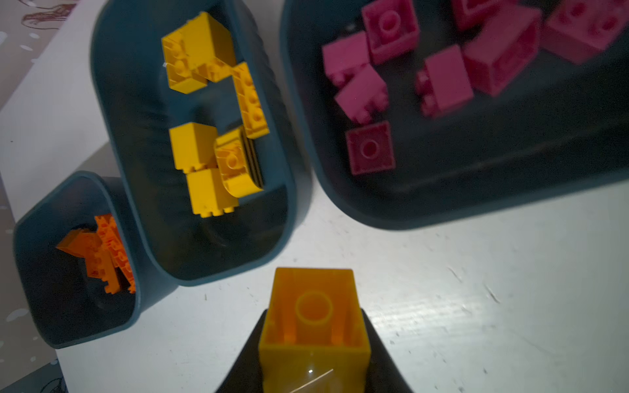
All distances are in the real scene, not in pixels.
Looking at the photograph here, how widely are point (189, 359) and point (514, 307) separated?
1.208 ft

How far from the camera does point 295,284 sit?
0.084m

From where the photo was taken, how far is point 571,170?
4.41 inches

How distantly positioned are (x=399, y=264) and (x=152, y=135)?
0.284 meters

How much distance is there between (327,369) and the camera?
6.5 cm

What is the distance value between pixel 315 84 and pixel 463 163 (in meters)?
0.124

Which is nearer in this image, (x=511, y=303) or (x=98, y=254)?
(x=511, y=303)

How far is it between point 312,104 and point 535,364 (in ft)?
0.798

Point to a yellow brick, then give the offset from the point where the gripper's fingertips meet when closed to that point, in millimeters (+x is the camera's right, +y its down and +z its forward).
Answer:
(313, 306), offset (1, -13, -16)

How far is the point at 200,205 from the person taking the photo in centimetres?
22.1

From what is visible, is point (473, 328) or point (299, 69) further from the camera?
point (473, 328)

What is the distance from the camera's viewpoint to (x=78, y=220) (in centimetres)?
33.4

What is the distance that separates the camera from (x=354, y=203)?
5.59 inches

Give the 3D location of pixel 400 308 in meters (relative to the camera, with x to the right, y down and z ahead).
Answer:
(0.076, 0.095, 0.194)

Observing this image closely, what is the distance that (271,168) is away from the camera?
0.733 ft

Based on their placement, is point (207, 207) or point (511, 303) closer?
point (511, 303)

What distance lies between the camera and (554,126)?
0.481 feet

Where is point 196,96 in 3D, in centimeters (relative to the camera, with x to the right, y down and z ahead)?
(-13.2, -10.1, 24.8)
